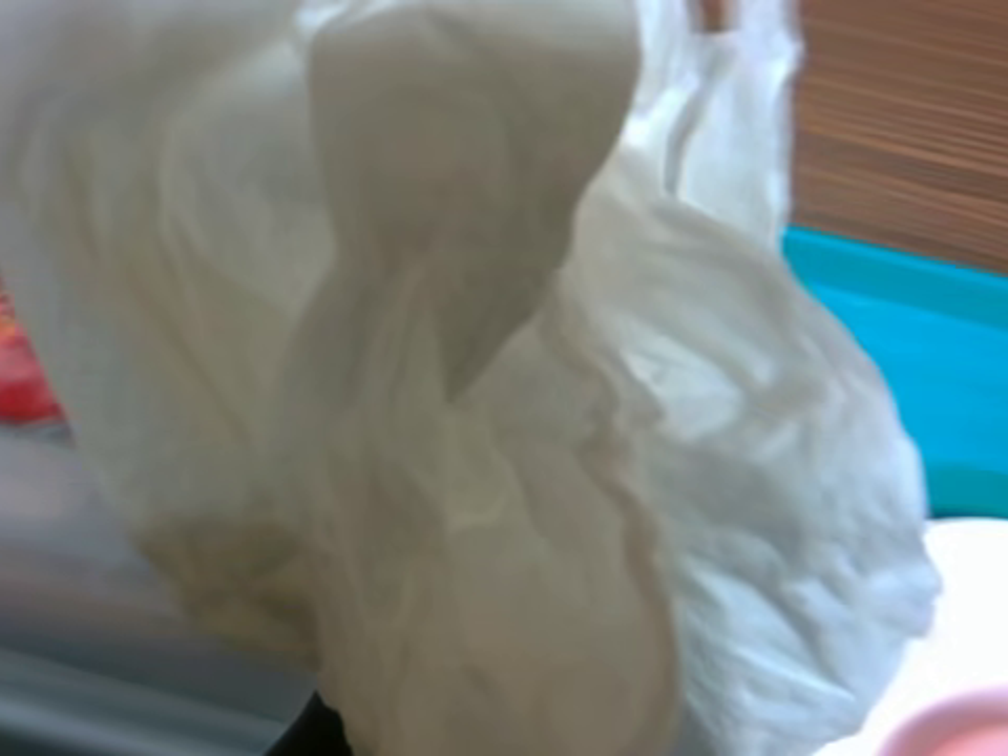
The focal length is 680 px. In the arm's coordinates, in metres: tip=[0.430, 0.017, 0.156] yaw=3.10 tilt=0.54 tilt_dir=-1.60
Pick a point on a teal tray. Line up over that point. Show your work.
Teal tray: pixel (975, 337)
Spot straight below the gripper: (418, 508)
Offset right in the picture ≈ 0.211 m
Offset up in the picture ≈ 0.067 m
Picture right, in the arm's axes = (cos(yaw), sin(yaw)) = (cos(3.10), sin(3.10)) = (-0.999, 0.042)
Picture up, in the arm's axes = (-sin(yaw), cos(yaw)) = (-0.042, -0.999)
Move = offset right × picture right + offset up × picture up = 0.211 × (-0.999, 0.042) + 0.067 × (-0.042, -0.999) = (-0.214, -0.058) m
New position = tip + move = (0.430, 0.017) + (-0.214, -0.058) = (0.216, -0.041) m
Length of the move = √((-0.214)² + (-0.058)²) = 0.222 m
Lined up before the move (within 0.02 m)? 0.222 ≥ 0.02, so no
